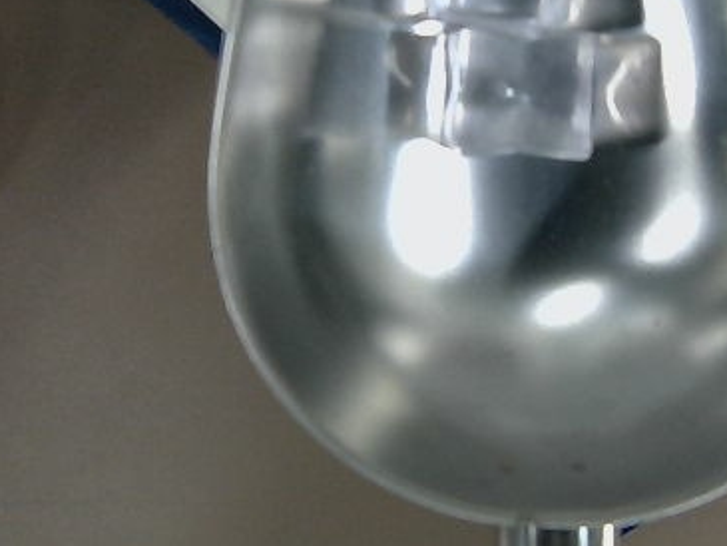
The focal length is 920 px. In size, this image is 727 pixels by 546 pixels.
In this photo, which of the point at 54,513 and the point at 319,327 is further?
the point at 54,513

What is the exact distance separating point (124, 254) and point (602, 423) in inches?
10.01

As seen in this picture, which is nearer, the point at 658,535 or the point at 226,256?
the point at 226,256

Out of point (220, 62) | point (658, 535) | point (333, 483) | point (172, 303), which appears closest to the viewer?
point (220, 62)

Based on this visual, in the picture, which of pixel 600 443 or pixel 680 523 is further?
pixel 680 523

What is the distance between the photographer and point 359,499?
434mm

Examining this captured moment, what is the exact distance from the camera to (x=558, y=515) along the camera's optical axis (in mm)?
124

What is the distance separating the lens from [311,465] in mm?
421

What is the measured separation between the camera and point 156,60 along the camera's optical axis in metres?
0.317

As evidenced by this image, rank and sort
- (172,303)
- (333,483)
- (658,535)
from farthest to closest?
(658,535) → (333,483) → (172,303)

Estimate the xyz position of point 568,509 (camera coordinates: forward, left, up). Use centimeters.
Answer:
(12.7, -2.8, -3.2)

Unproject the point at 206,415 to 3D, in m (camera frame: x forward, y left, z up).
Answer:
(0.404, 0.065, -0.059)

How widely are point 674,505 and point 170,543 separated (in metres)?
0.351

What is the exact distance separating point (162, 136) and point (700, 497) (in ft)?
0.808

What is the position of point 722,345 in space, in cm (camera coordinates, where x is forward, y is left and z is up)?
(14.7, -5.9, -1.2)

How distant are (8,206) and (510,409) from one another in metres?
0.256

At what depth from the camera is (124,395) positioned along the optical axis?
0.397m

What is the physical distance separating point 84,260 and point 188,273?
0.123ft

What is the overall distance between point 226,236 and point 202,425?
26.6cm

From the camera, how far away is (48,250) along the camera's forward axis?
358 millimetres

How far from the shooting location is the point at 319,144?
0.535 feet

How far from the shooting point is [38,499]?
0.427m

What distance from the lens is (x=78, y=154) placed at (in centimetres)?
33.6
